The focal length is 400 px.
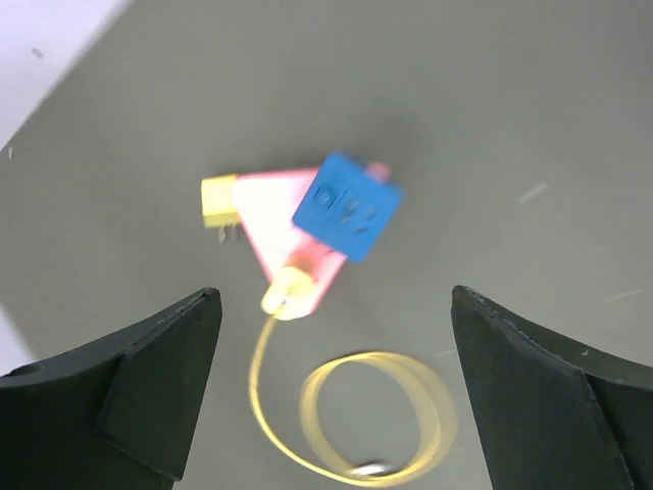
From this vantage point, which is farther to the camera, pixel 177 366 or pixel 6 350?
pixel 6 350

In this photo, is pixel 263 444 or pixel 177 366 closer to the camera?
pixel 177 366

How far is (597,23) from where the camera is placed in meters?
0.31

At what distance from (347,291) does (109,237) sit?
28.3 centimetres

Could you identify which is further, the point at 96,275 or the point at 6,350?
the point at 6,350

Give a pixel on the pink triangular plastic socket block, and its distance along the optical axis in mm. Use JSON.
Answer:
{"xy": [270, 219], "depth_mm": 353}

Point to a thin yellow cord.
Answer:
[254,372]

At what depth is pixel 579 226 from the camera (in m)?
0.33

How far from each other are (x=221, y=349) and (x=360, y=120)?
0.900ft

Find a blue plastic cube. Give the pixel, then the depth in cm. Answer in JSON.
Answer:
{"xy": [347, 207], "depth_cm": 28.1}

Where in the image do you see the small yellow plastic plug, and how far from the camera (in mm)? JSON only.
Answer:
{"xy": [216, 198], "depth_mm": 385}

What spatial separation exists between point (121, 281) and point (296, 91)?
0.29m

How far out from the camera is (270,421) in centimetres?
41.7

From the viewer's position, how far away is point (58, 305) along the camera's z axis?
1.576 ft

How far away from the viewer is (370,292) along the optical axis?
37.8cm

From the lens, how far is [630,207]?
0.32 m

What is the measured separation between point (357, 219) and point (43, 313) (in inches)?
17.34

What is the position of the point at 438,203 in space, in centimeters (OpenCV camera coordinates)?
(9.5, -3.8, 35.6)

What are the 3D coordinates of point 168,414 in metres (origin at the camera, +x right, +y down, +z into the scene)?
(-0.043, 0.045, 0.105)

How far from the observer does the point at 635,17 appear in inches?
12.04

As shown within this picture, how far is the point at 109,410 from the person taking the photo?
78 mm
